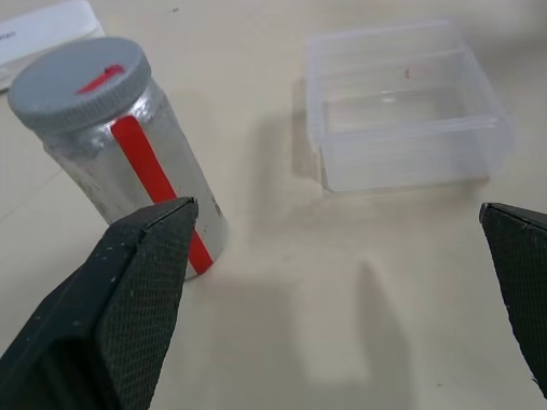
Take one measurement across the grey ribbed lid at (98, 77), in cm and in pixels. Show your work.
True span ≈ 4.9 cm
Endpoints: (12, 109), (147, 60)
Apparent span = √((147 − 12)² + (109 − 60)²) = 144 px
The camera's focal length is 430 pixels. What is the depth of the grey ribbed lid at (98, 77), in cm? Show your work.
Depth = focal length × true span ÷ apparent span = 430 × 4.9 ÷ 144 = 14.6 cm
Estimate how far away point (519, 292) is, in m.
0.086
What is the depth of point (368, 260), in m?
0.210
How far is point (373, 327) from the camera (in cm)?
18.5
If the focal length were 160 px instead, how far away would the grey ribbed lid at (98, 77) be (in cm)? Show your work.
Depth = focal length × true span ÷ apparent span = 160 × 4.9 ÷ 144 = 5.4 cm
